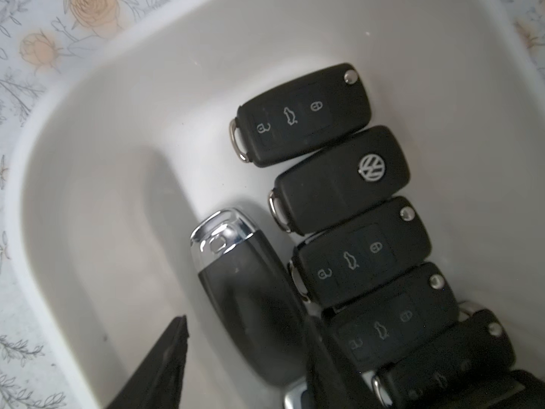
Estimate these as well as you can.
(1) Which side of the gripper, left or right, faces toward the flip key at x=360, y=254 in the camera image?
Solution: right
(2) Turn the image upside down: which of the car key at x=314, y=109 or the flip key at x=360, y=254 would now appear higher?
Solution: the flip key
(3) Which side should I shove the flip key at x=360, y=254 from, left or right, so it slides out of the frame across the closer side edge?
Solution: left
